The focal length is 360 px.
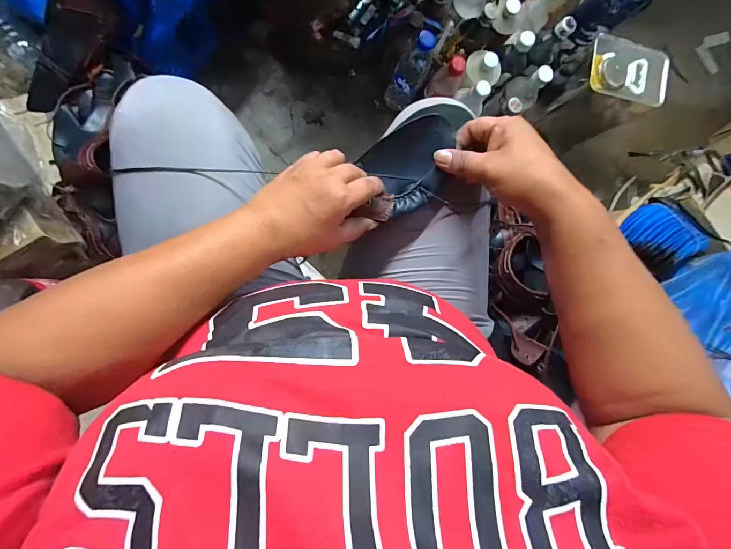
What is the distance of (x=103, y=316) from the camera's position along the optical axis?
22.7cm

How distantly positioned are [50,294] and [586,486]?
31.6cm

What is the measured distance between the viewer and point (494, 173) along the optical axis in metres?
0.310

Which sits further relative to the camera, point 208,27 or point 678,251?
point 208,27

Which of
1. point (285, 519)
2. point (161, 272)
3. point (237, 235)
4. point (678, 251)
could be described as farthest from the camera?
point (678, 251)

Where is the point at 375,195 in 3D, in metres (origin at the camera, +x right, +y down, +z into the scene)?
(0.010, -0.077, 0.347)

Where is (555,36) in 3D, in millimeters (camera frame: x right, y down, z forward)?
(376, -470, 708)

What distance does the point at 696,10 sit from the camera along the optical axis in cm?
101.2

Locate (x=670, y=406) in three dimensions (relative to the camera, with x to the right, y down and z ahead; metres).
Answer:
(0.216, 0.093, 0.254)

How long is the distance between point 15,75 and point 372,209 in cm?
86.0

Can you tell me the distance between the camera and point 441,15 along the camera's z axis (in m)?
0.761

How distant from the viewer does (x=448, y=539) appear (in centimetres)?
14.4

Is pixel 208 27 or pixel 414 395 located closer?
pixel 414 395

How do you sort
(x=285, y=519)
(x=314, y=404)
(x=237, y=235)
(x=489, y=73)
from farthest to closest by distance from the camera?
(x=489, y=73) > (x=237, y=235) > (x=314, y=404) > (x=285, y=519)

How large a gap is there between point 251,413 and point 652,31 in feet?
5.068

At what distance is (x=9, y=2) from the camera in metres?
0.630

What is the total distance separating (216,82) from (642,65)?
2.730ft

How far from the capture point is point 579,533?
0.152 meters

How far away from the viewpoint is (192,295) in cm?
26.1

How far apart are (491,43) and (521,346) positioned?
2.091 feet

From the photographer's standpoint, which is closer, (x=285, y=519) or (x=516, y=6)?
(x=285, y=519)

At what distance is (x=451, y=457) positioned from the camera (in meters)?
0.161

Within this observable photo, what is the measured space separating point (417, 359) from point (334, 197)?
0.554 ft
